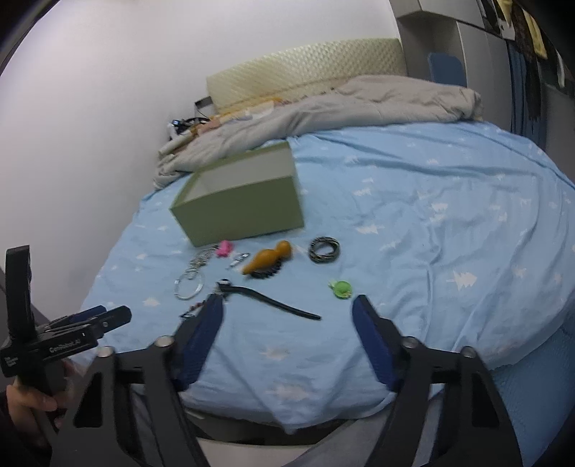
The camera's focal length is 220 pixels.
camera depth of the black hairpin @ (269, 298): 296 millimetres
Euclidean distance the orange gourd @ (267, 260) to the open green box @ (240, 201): 117 millimetres
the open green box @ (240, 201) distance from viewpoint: 374 millimetres
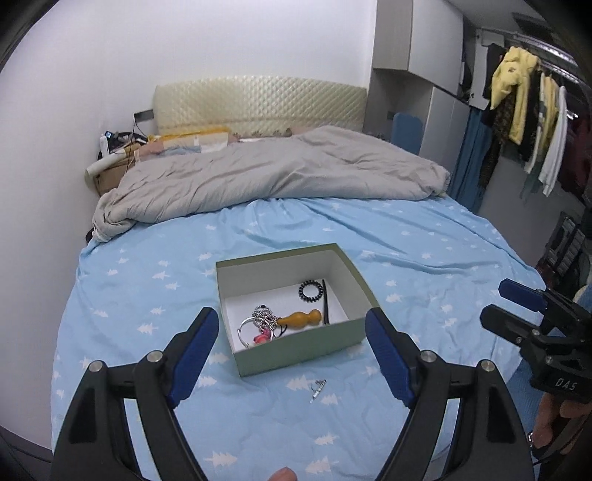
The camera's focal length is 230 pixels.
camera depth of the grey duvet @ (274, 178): 776 millimetres
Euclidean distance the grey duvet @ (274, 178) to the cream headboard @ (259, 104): 1139 millimetres
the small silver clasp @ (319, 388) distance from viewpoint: 329 millimetres
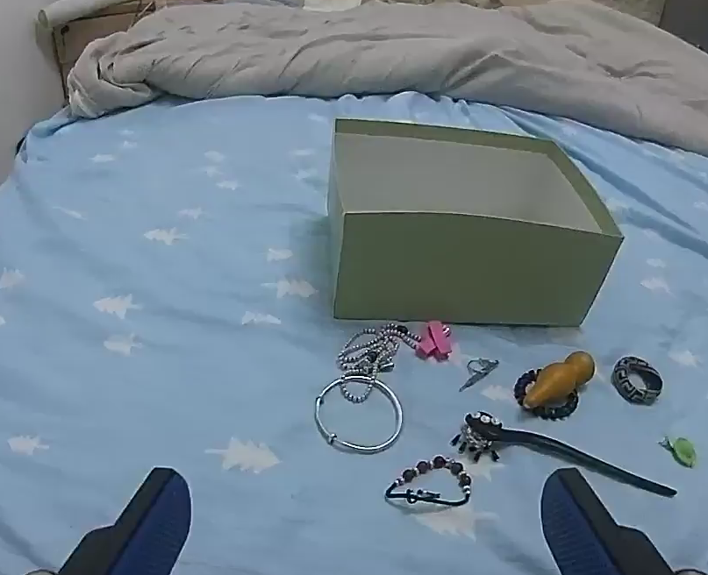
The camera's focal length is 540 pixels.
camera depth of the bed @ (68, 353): 409 millimetres
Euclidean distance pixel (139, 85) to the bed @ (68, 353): 575 millimetres
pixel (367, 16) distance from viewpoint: 1268 millimetres
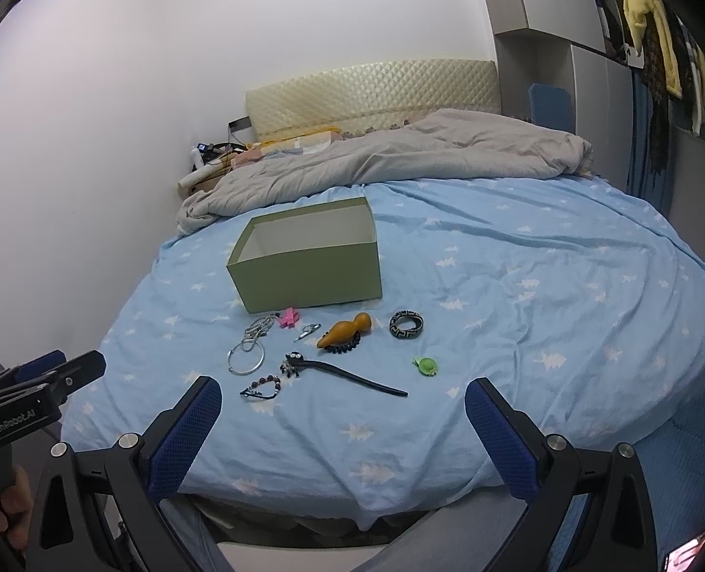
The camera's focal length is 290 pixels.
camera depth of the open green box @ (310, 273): 452 millimetres
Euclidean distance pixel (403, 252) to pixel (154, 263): 768 millimetres
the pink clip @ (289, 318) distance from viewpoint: 461 millimetres
